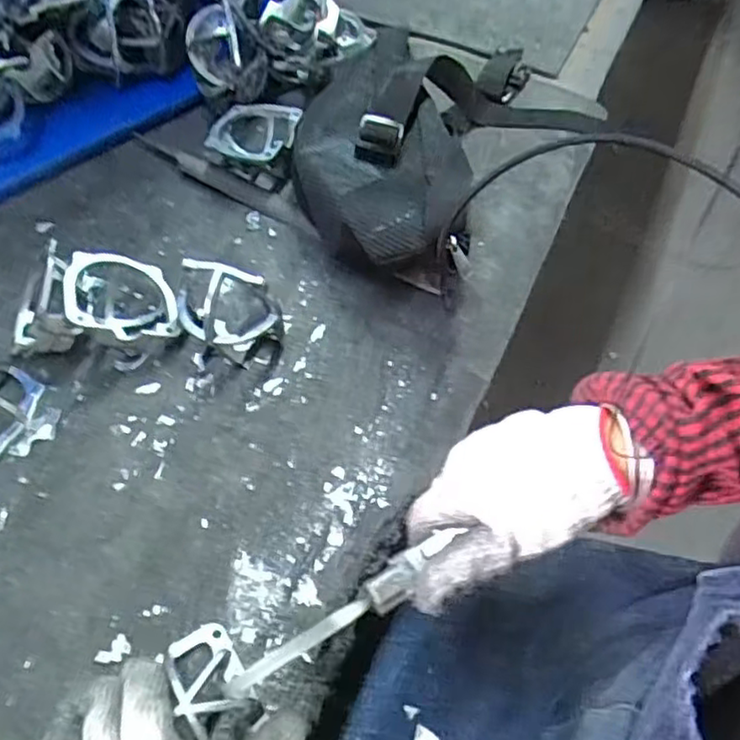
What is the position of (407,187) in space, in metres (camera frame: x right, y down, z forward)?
(0.032, -0.156, 0.570)

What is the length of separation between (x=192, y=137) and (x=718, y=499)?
1.847 feet

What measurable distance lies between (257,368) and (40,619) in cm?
22.7

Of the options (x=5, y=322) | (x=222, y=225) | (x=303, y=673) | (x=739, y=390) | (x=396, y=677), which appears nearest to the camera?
(x=739, y=390)

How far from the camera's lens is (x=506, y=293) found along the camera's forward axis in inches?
23.44

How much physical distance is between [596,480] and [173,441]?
300 mm

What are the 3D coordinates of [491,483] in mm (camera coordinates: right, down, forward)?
(74, 69, 407)

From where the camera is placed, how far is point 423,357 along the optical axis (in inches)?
21.81

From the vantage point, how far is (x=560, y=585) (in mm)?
494

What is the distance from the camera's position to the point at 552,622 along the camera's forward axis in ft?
1.592

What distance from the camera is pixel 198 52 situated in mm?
667

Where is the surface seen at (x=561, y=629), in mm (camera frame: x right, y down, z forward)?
(138, 187, 481)

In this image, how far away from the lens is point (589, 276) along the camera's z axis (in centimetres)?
158.5

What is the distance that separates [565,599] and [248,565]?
0.760ft

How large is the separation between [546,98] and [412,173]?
0.912 ft

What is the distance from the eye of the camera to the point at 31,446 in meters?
0.494

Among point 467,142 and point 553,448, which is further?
point 467,142

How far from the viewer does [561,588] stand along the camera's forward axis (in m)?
0.493

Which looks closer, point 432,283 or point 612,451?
point 612,451

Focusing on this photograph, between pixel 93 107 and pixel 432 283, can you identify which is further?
pixel 93 107

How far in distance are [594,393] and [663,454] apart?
0.201 ft

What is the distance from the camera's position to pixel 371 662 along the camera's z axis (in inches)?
19.65

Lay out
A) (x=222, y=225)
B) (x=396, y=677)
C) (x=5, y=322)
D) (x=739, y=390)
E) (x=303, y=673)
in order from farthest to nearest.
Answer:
(x=222, y=225)
(x=5, y=322)
(x=396, y=677)
(x=303, y=673)
(x=739, y=390)
